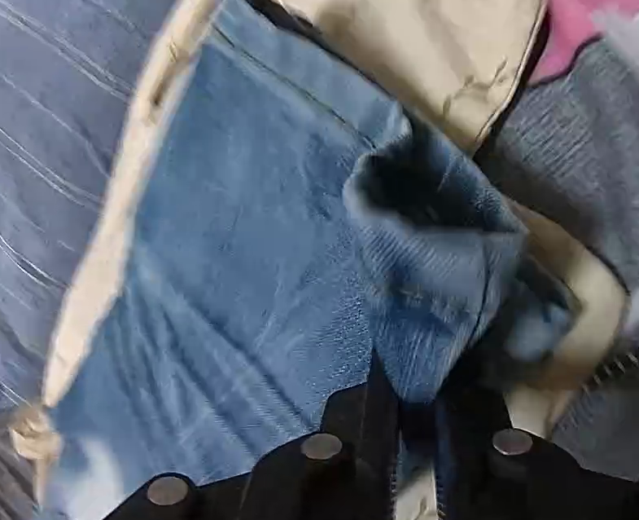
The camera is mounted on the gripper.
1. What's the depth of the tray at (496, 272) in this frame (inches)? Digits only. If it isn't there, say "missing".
missing
2. Is the point at (493, 499) nearer to the point the photo was taken from than the jeans at (251, 228)? Yes or no? If it isn't there, say "missing".
Yes.
3. Tell me if the cream cloth at (422, 16) is beyond 3 inches from the camera. Yes or no? If it isn't there, say "missing".
Yes.
4. What's the depth of the point at (231, 505) in this frame (inches)? Digits only.
3.0
